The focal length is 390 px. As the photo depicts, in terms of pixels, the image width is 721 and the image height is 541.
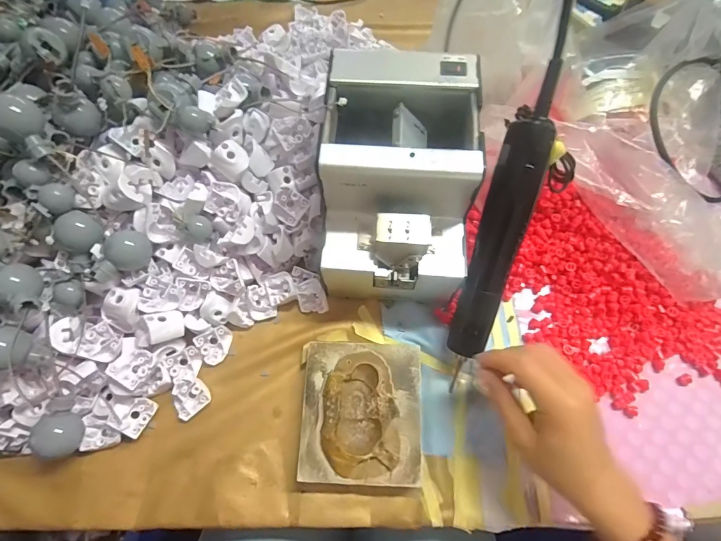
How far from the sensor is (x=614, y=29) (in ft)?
1.617

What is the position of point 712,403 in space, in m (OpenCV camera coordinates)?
(0.336, 0.127, 0.371)

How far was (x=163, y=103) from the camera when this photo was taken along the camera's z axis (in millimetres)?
349

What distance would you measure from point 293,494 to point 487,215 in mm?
289

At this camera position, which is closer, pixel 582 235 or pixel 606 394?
pixel 606 394

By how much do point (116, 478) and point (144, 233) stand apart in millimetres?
217

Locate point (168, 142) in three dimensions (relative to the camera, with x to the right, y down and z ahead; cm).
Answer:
(-18.8, -12.5, 38.0)

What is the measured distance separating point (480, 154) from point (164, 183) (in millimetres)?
294

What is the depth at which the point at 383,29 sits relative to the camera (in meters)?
0.565

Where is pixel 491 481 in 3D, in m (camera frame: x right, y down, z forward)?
(0.114, 0.183, 0.339)

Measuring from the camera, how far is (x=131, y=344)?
35.7 centimetres

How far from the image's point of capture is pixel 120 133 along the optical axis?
0.361 metres

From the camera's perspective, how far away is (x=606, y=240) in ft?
1.348

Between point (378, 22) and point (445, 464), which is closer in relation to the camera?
point (445, 464)

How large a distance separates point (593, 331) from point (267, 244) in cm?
33.2

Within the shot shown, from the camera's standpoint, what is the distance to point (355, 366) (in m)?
0.348

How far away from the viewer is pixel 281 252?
0.381 m

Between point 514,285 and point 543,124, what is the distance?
0.164 metres

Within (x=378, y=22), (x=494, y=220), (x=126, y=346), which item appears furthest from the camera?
(x=378, y=22)

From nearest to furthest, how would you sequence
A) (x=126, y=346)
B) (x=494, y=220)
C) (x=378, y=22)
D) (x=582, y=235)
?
1. (x=494, y=220)
2. (x=126, y=346)
3. (x=582, y=235)
4. (x=378, y=22)

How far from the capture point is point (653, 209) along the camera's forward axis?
35.0 centimetres

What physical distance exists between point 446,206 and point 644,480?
29.5 cm

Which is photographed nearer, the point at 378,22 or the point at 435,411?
the point at 435,411
